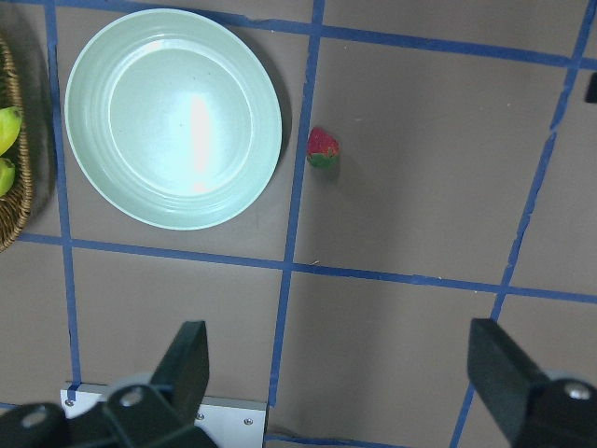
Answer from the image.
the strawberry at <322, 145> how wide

2.9 cm

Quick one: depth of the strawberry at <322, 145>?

39.9 cm

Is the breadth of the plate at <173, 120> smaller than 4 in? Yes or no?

no

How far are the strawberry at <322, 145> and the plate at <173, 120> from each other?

14.4 cm

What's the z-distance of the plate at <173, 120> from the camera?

41.3 cm

